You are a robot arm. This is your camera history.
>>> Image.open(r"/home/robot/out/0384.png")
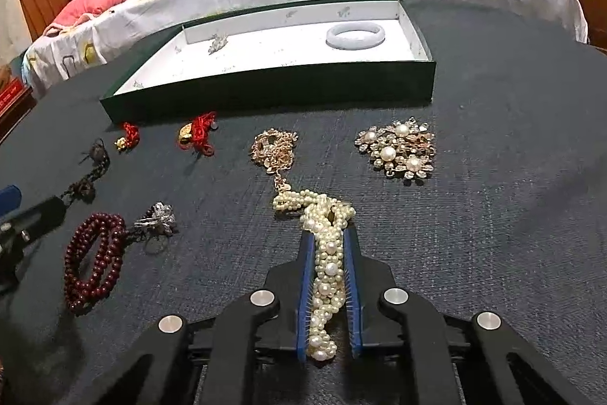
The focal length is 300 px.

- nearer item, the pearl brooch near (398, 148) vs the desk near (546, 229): the desk
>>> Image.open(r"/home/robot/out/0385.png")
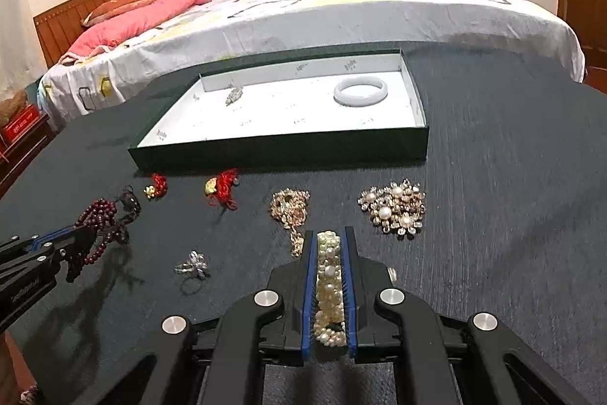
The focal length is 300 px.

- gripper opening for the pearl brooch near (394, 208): 1.7 inches
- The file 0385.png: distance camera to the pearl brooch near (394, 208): 8.4 inches
